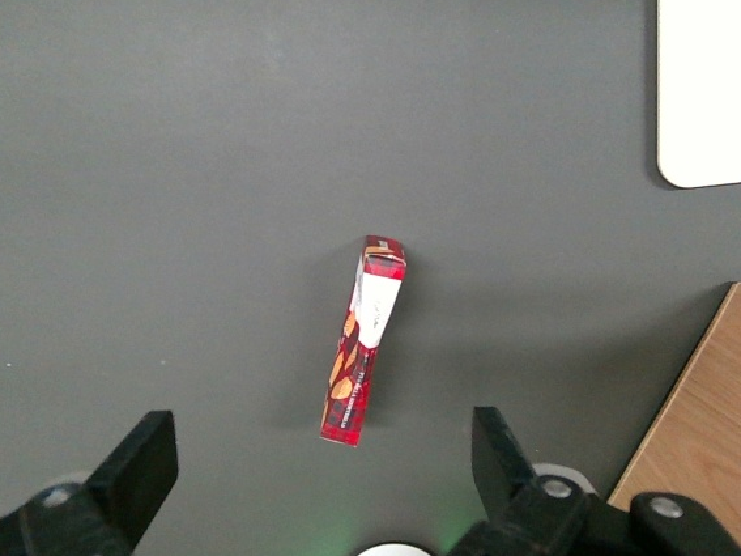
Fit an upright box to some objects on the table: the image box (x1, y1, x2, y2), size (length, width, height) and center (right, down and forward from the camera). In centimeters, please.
1. red snack box: [320, 235, 406, 446], [23.3, 4.5, 11.8], [-1.2, 7.1, 56.3] cm

